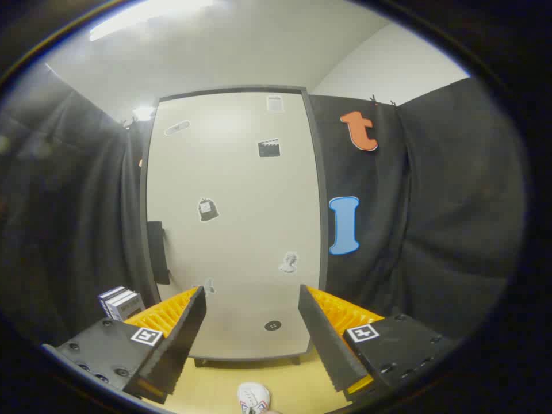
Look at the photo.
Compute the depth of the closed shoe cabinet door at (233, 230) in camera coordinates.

34.8 cm

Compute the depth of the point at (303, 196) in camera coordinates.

36.8 cm

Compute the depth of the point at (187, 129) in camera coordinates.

34.5 cm

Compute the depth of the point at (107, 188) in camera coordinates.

68.7 cm

